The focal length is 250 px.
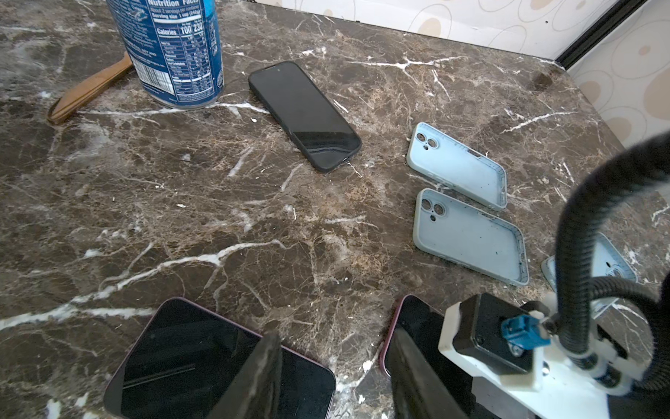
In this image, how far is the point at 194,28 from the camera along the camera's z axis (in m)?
0.21

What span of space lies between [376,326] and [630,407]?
15.6 centimetres

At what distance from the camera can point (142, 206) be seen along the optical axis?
22.1cm

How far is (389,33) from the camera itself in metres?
0.45

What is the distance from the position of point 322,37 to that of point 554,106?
49.0 cm

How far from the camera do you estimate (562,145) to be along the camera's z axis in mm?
458

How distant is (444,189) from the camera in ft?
1.09

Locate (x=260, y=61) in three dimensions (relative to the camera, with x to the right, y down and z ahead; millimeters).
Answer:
(-100, -186, 333)

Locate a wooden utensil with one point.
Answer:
(89, 89)

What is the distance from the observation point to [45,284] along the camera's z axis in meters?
0.18

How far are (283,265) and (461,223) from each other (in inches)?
8.69

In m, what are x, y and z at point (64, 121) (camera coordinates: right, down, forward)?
(-0.252, -0.077, 0.231)

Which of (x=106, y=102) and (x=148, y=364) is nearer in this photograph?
(x=148, y=364)

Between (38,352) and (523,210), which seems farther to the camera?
(523,210)

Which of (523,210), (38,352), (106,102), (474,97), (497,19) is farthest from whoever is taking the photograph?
(497,19)

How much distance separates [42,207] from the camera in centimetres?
20.0

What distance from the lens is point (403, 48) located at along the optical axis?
1.453 ft

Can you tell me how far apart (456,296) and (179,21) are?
352mm
